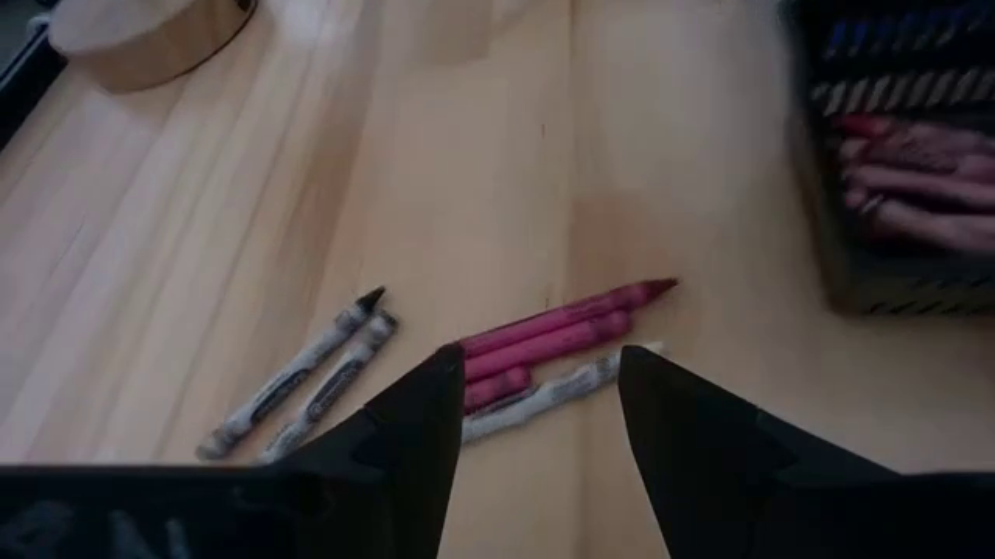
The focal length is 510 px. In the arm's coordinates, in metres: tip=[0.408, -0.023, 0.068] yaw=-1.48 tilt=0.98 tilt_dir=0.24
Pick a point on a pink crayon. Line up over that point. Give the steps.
Pink crayon: pixel (492, 388)
Where the gripper would land: (575, 459)
Error right in the image ≈ -0.027 m
Error up in the image ≈ 0.024 m
Image right, in the arm's axes = (cos(yaw), sin(yaw)) = (cos(-1.48), sin(-1.48)) = (0.091, -0.996)
Image up, in the arm's axes = (-sin(yaw), cos(yaw)) = (0.996, 0.091)
Move = error right · image right + error up · image up = -0.027 · (0.091, -0.996) + 0.024 · (0.996, 0.091) = (0.021, 0.029) m
New position = tip + move = (0.408, -0.023) + (0.021, 0.029) = (0.429, 0.006) m
Distance to move = √(0.021² + 0.029²) = 0.036 m
Already lined up (within 0.02 m)? 0.036 ≥ 0.02, so no
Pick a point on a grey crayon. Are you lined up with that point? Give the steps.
Grey crayon: pixel (554, 393)
Where the gripper would land: (575, 459)
Error right in the image ≈ -0.005 m
Error up in the image ≈ 0.021 m
Image right, in the arm's axes = (cos(yaw), sin(yaw)) = (cos(-1.48), sin(-1.48)) = (0.091, -0.996)
Image up, in the arm's axes = (-sin(yaw), cos(yaw)) = (0.996, 0.091)
Move = error right · image right + error up · image up = -0.005 · (0.091, -0.996) + 0.021 · (0.996, 0.091) = (0.020, 0.007) m
New position = tip + move = (0.408, -0.023) + (0.020, 0.007) = (0.428, -0.016) m
Distance to move = √(0.020² + 0.007²) = 0.021 m
Lined up (within 0.02 m)? 0.021 ≥ 0.02, so no
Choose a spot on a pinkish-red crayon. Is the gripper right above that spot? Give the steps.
Pinkish-red crayon: pixel (627, 297)
Where the gripper would land: (575, 459)
Error right in the image ≈ 0.023 m
Error up in the image ≈ 0.053 m
Image right, in the arm's axes = (cos(yaw), sin(yaw)) = (cos(-1.48), sin(-1.48)) = (0.091, -0.996)
Image up, in the arm's axes = (-sin(yaw), cos(yaw)) = (0.996, 0.091)
Move = error right · image right + error up · image up = 0.023 · (0.091, -0.996) + 0.053 · (0.996, 0.091) = (0.055, -0.018) m
New position = tip + move = (0.408, -0.023) + (0.055, -0.018) = (0.463, -0.041) m
Distance to move = √(0.055² + (-0.018)²) = 0.058 m
Lined up (within 0.02 m)? 0.058 ≥ 0.02, so no
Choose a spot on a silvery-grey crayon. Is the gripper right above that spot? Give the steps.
Silvery-grey crayon: pixel (251, 413)
Where the gripper would land: (575, 459)
Error right in the image ≈ -0.124 m
Error up in the image ≈ 0.023 m
Image right, in the arm's axes = (cos(yaw), sin(yaw)) = (cos(-1.48), sin(-1.48)) = (0.091, -0.996)
Image up, in the arm's axes = (-sin(yaw), cos(yaw)) = (0.996, 0.091)
Move = error right · image right + error up · image up = -0.124 · (0.091, -0.996) + 0.023 · (0.996, 0.091) = (0.012, 0.126) m
New position = tip + move = (0.408, -0.023) + (0.012, 0.126) = (0.420, 0.103) m
Distance to move = √(0.012² + 0.126²) = 0.127 m
Lined up (within 0.02 m)? 0.127 ≥ 0.02, so no
